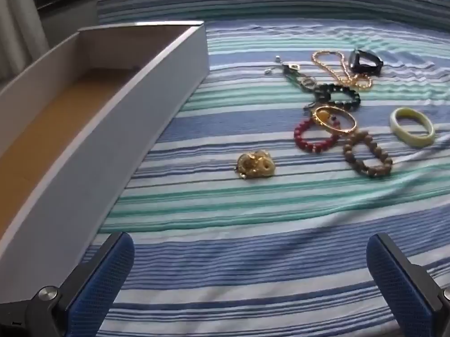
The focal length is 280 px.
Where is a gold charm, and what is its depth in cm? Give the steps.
Location: (252, 164)
Edges: (236, 165), (274, 162)
Apparent size = √((274 − 236)² + (165 − 162)²) = 38 px
True size ≈ 4.6 cm
Depth = focal length × true size / apparent size = 280 × 4.6 / 38 = 33.9 cm
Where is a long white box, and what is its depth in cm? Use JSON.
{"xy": [49, 234], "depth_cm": 20.4}
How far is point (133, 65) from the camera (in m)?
0.517
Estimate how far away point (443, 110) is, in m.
0.411
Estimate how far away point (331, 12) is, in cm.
70.5
